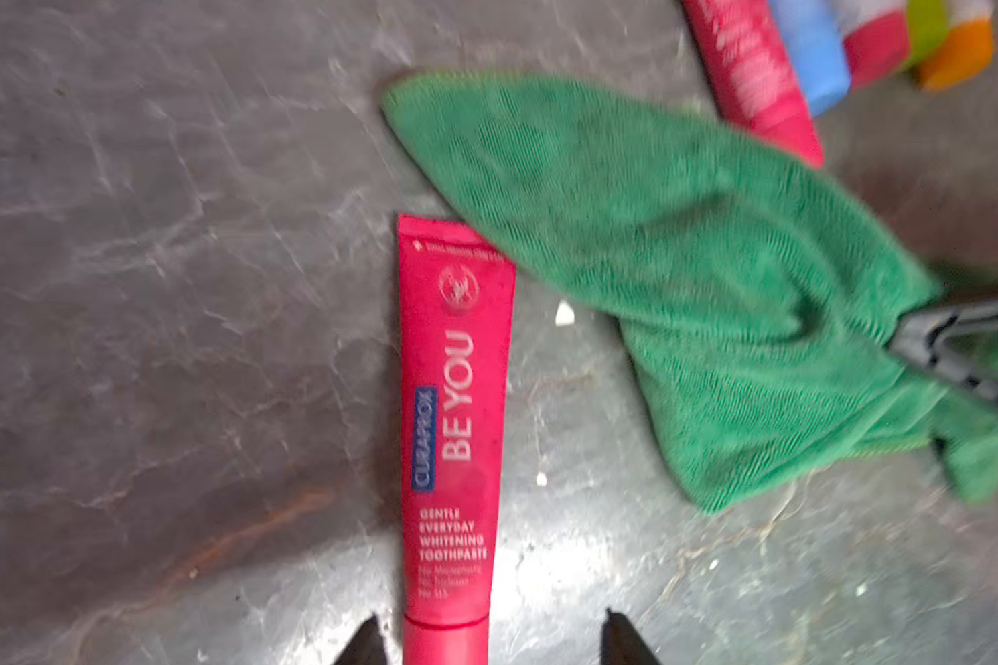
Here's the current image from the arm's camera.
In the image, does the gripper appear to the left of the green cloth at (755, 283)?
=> Yes
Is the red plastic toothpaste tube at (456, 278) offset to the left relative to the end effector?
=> Yes
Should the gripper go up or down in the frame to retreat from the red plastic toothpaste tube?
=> down
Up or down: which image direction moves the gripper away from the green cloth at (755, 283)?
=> down
